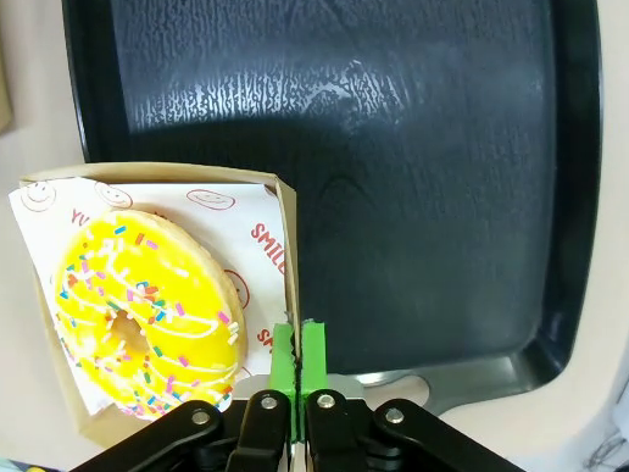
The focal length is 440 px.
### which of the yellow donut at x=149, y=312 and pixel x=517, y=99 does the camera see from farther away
Pixel x=517, y=99

